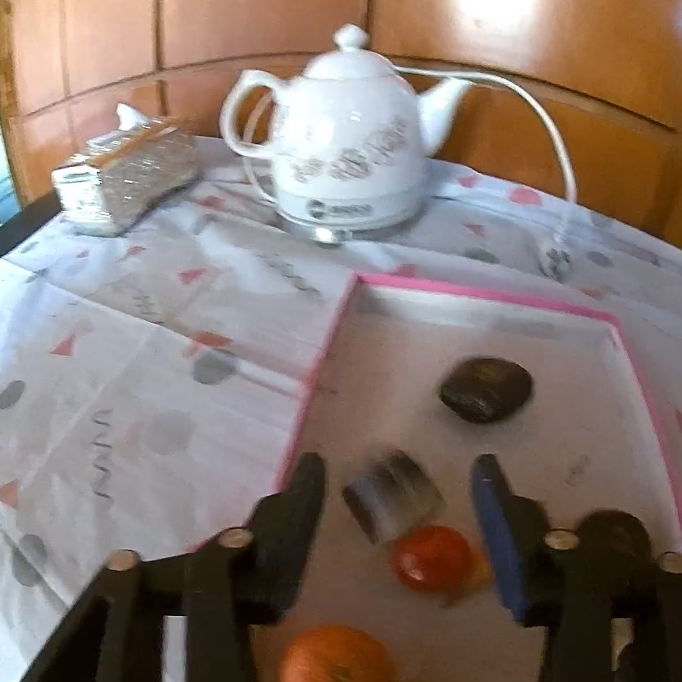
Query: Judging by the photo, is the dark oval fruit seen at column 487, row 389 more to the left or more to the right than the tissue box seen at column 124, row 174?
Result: right
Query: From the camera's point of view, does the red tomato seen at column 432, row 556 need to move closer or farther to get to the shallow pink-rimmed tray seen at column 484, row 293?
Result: farther
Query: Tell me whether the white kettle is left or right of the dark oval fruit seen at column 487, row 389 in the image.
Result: left
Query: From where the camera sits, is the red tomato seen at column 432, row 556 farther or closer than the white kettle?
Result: closer
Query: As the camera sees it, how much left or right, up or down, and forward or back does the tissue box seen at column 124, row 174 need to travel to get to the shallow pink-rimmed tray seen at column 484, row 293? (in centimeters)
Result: right: 35.0 centimetres, down: 15.7 centimetres, back: 7.0 centimetres
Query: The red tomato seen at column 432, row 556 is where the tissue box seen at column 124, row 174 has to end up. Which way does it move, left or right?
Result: right
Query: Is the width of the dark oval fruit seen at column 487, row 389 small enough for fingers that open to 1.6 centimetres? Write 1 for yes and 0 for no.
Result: 0
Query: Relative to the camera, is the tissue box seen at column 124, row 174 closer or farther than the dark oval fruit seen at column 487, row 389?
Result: farther
